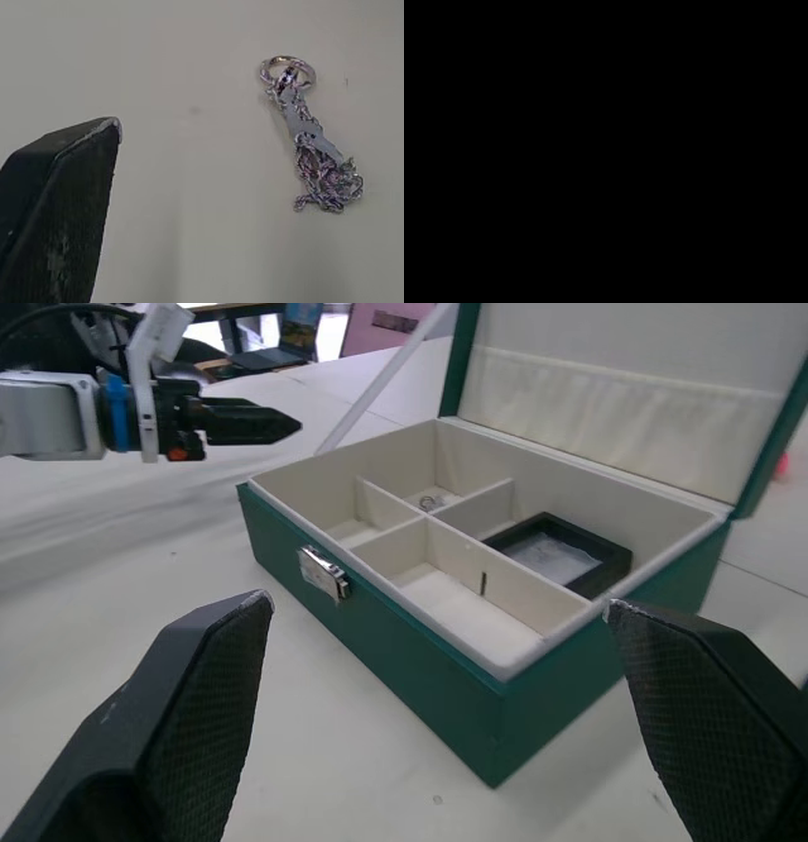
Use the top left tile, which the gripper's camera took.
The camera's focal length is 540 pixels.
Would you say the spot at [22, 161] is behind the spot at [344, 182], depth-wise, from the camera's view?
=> no
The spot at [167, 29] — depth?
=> 210 millimeters
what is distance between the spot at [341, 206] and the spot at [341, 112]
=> 40 millimeters
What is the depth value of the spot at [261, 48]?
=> 205 millimeters
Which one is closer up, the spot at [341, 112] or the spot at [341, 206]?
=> the spot at [341, 206]
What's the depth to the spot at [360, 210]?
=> 159 millimeters
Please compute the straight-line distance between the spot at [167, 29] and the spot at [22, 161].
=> 141 millimeters
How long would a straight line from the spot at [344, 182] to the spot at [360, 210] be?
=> 9 millimeters
